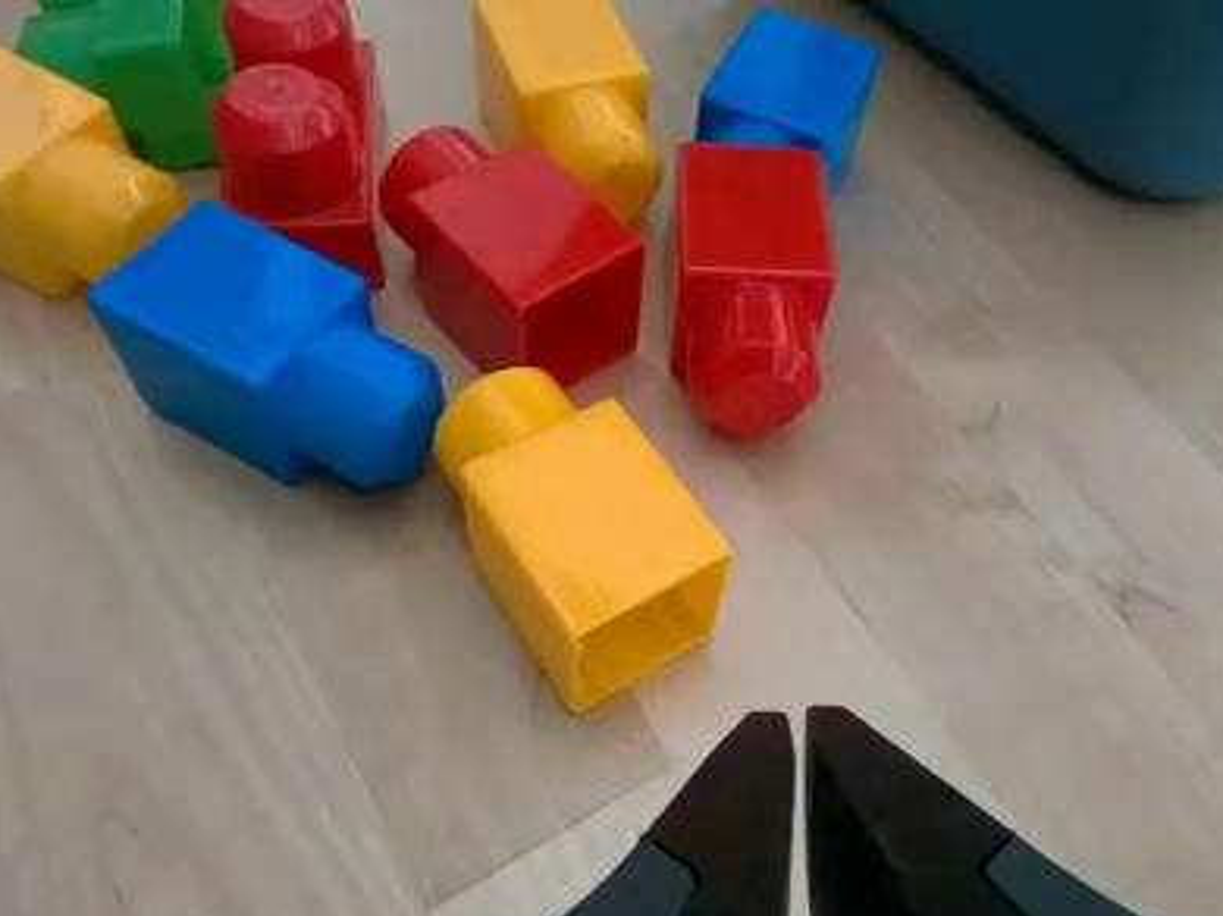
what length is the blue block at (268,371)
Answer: around 6.3 centimetres
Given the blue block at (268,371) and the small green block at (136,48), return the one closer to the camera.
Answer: Looks like the blue block.
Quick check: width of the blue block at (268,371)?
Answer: The blue block at (268,371): about 4.0 centimetres.
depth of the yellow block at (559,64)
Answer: Close to 22.3 centimetres.
